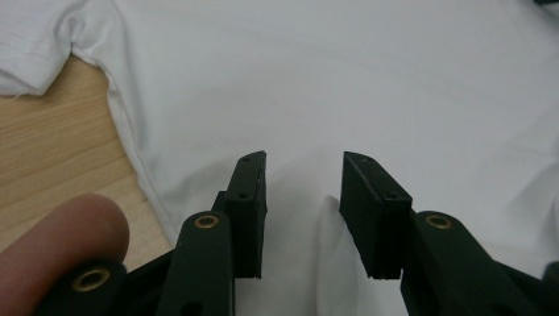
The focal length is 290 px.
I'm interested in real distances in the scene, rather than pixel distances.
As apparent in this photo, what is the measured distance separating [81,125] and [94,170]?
0.077 ft

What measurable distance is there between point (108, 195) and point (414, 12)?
21.0 cm

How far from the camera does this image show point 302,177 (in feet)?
0.42

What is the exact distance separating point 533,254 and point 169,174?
0.538 feet

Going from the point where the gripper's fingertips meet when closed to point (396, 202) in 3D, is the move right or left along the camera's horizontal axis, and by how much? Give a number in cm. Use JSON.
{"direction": "right", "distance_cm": 1.9}

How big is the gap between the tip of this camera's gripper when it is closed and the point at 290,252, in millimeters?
30

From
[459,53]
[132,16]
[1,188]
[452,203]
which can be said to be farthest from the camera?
[459,53]

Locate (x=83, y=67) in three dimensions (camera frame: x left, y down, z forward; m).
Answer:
(0.095, -0.044, 0.138)

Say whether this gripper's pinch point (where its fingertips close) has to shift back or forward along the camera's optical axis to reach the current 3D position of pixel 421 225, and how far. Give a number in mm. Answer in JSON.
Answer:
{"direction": "back", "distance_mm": 46}

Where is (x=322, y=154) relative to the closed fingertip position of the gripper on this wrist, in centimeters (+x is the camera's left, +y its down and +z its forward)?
(-1.0, -0.9, 2.1)

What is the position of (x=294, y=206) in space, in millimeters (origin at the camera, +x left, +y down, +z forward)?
(-6, 20, 122)

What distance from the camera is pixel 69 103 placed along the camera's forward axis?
0.423 ft

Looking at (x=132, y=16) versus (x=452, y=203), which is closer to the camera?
(x=452, y=203)

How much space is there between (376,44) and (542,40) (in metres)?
0.13

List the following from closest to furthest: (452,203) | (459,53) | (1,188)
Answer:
(1,188), (452,203), (459,53)

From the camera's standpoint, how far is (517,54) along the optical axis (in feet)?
0.61

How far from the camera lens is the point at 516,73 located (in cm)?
17.9

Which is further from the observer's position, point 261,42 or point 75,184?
point 261,42

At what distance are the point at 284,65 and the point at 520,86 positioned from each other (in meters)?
0.15

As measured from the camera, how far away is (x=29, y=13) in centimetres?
14.8

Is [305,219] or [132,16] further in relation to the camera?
[132,16]

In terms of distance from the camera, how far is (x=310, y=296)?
0.11 m

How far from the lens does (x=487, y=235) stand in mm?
128

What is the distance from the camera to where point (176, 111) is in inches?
5.29

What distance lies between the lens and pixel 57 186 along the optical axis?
0.370ft

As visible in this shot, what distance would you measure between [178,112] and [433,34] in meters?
0.17

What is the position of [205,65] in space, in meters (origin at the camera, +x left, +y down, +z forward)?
(0.039, -0.048, 0.148)
